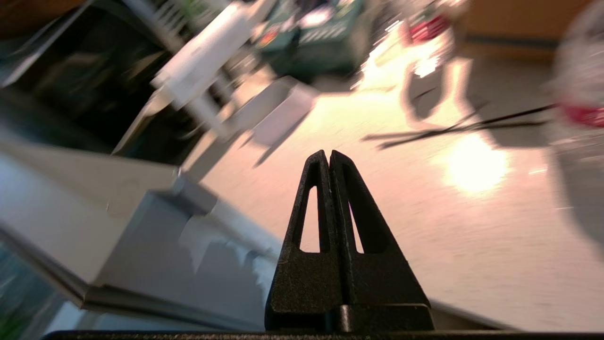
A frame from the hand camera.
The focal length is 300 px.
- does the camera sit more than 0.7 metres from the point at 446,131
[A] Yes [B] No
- B
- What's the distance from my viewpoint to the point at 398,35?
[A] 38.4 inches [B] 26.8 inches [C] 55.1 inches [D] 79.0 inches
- B
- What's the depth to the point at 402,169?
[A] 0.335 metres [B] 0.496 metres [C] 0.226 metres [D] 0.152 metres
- B
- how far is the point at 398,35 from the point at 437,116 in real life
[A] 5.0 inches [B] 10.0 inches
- B
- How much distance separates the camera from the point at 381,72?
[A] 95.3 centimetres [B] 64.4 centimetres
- B
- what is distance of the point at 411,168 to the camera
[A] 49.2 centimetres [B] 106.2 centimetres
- A
